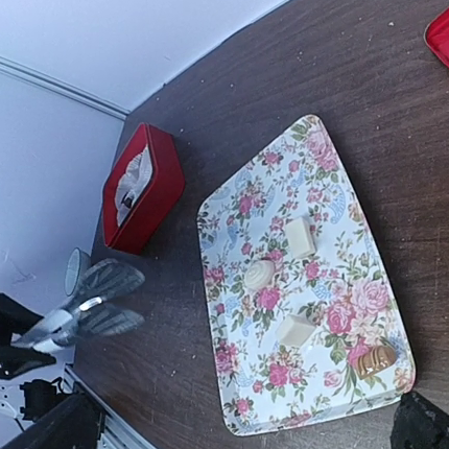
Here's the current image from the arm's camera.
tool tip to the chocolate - 0.25 m
